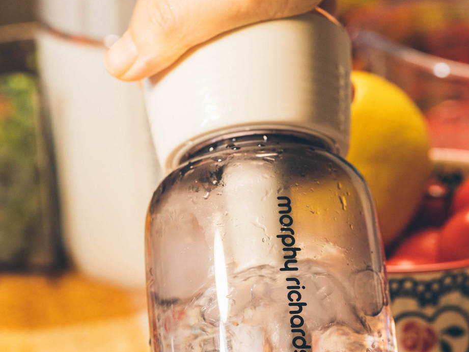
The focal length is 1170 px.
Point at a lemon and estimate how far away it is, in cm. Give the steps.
Pixel: (388, 149)
Edge pixels: (375, 75), (400, 233)
Apparent size = sqrt((400 - 375)^2 + (233 - 75)^2) = 160 px
Real size ≈ 6.7 cm
Distance = focal length * real size / apparent size = 1170 * 6.7 / 160 = 49.0 cm
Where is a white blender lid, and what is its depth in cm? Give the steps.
Pixel: (256, 85)
Edge pixels: (147, 111), (350, 61)
Apparent size = sqrt((350 - 147)^2 + (111 - 61)^2) = 209 px
Real size ≈ 6.6 cm
Distance = focal length * real size / apparent size = 1170 * 6.6 / 209 = 36.9 cm
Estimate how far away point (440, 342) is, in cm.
45.3
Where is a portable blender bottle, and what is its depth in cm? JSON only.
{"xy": [261, 274], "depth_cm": 36.2}
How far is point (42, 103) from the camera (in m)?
0.644
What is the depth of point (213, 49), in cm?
36.3
